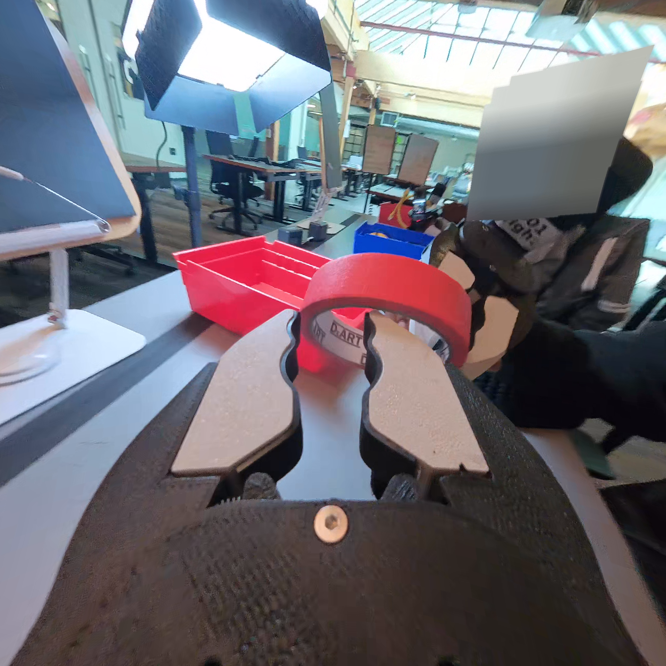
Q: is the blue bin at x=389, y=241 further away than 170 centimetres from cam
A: no
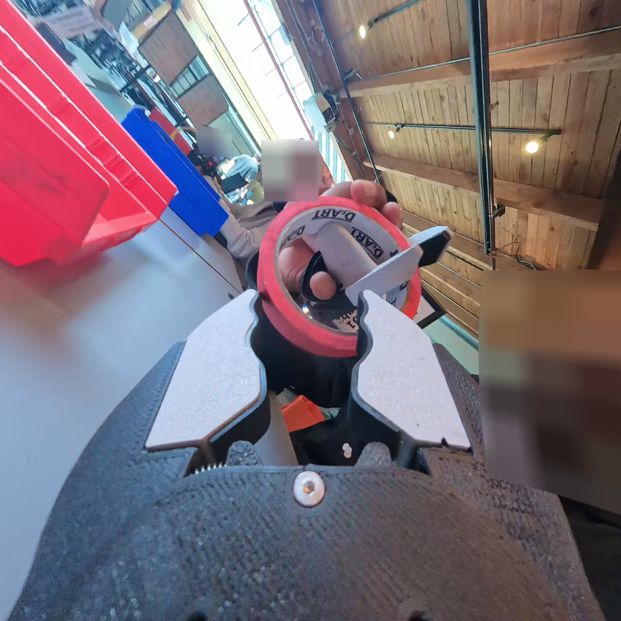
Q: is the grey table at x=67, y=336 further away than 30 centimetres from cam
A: no
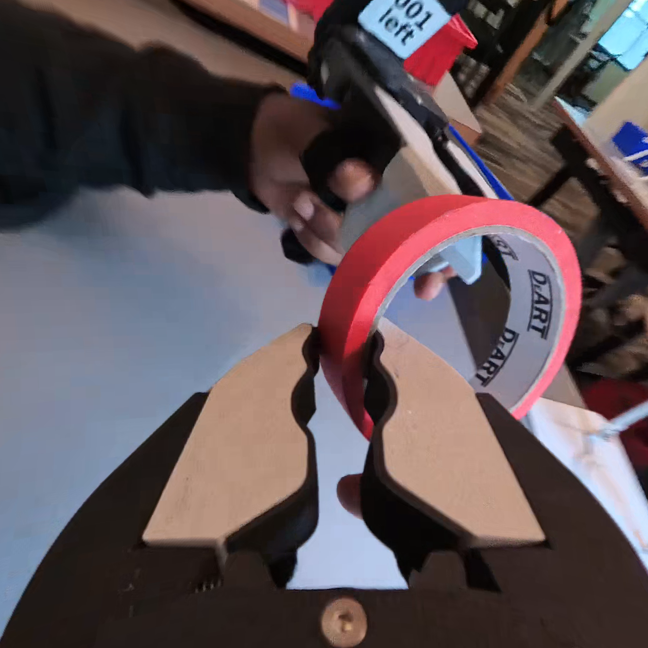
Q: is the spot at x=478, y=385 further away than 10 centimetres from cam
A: yes
